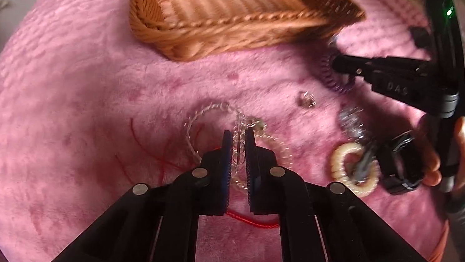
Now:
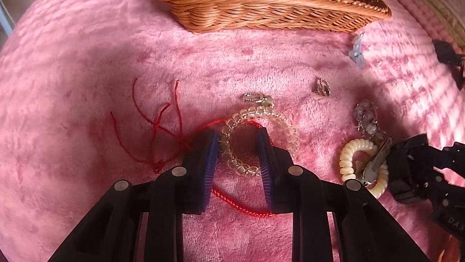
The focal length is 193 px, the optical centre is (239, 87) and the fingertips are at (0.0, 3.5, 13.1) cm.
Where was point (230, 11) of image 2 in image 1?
[213, 41]
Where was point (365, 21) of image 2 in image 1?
[341, 27]
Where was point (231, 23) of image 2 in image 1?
[213, 50]
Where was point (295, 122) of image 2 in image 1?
[287, 138]
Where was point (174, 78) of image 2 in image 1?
[169, 113]
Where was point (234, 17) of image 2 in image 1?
[217, 45]
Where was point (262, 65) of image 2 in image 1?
[249, 88]
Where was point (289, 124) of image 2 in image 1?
[281, 141]
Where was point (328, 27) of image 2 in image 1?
[306, 37]
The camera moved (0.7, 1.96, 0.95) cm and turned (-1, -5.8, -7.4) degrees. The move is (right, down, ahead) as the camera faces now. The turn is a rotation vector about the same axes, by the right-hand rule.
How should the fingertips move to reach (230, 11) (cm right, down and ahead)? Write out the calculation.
In image 1: (213, 41)
Lens distortion: too large to triangulate
Depth ≈ 15.3 cm
Right of the camera ≈ -0.8 cm
Down from the camera ≈ -6.4 cm
From the fingertips = (right, down, depth) − fingertips = (-0.8, -6.4, 15.3) − (0.0, 3.5, 13.1) = (-0.8, -9.9, 2.2) cm
Between the fingers? no
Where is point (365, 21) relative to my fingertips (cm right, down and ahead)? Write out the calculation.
In image 1: (341, 27)
Lens distortion: too large to triangulate
Depth ≈ 20.0 cm
Right of the camera ≈ 16.4 cm
Down from the camera ≈ -8.5 cm
From the fingertips = (right, down, depth) − fingertips = (16.4, -8.5, 20.0) − (0.0, 3.5, 13.1) = (16.4, -12.0, 6.9) cm
Between the fingers? no
